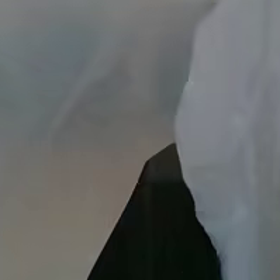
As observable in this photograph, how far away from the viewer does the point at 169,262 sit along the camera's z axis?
2.40 inches

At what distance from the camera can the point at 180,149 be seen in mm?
72

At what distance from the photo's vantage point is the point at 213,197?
0.217 ft

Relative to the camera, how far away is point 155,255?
0.061 m

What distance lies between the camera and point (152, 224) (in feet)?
0.208

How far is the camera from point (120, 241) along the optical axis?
0.212 ft

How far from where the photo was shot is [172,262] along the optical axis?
61 millimetres

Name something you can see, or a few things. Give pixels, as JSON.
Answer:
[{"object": "film", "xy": [279, 59]}]

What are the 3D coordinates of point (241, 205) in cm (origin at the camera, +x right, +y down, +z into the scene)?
(1.2, 0.8, 6.5)

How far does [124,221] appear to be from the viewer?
6.7cm
